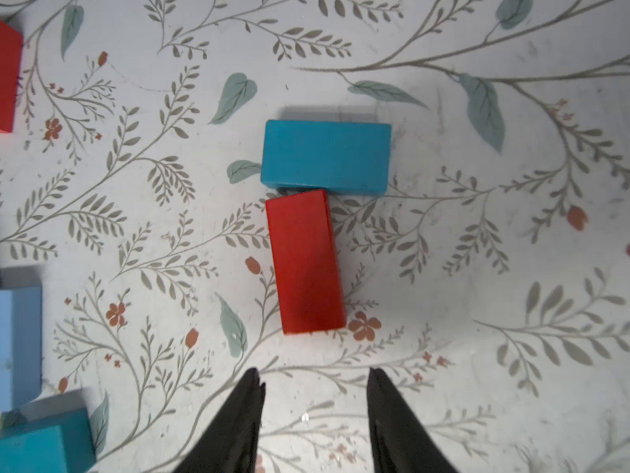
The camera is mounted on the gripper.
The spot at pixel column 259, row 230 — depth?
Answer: 14.2 centimeters
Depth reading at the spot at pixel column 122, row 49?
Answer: 15.8 centimeters
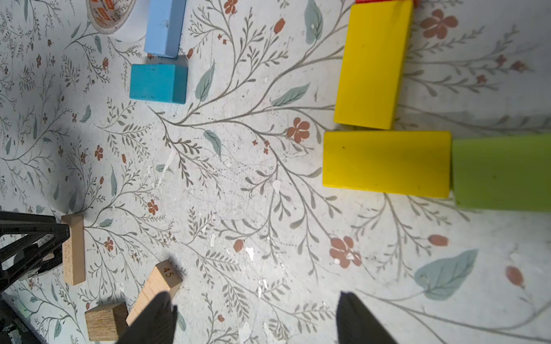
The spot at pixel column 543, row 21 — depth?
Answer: 12.5 centimeters
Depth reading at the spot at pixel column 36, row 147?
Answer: 38.5 centimeters
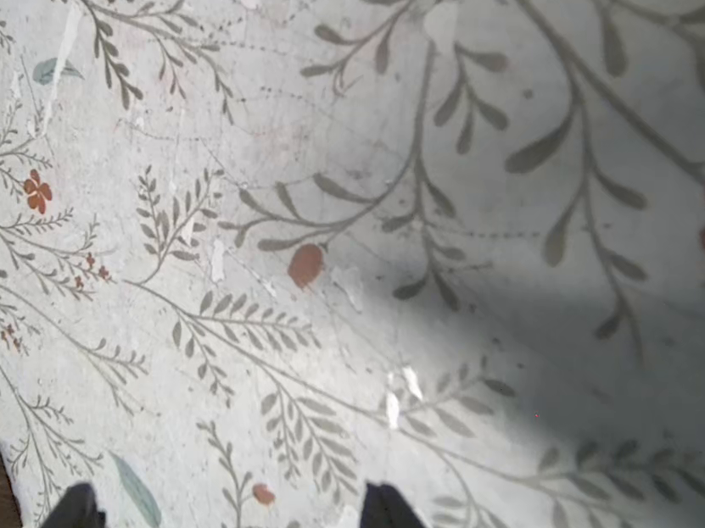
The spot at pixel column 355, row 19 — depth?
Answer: 11.7 centimeters
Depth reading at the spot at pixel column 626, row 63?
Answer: 10.1 centimeters
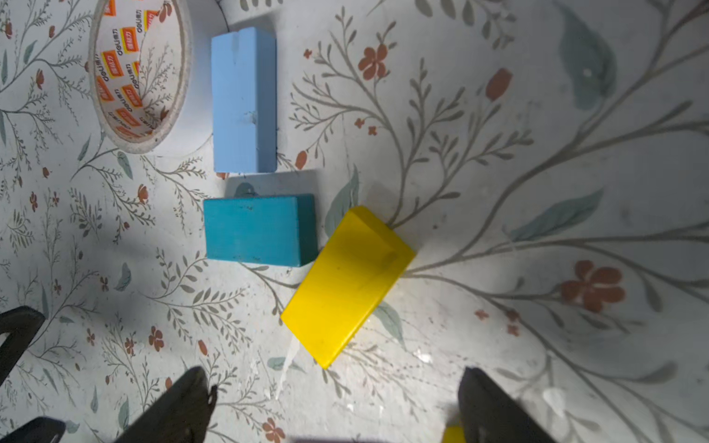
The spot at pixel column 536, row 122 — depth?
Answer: 10.6 centimeters
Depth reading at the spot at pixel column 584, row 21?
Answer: 9.7 centimeters
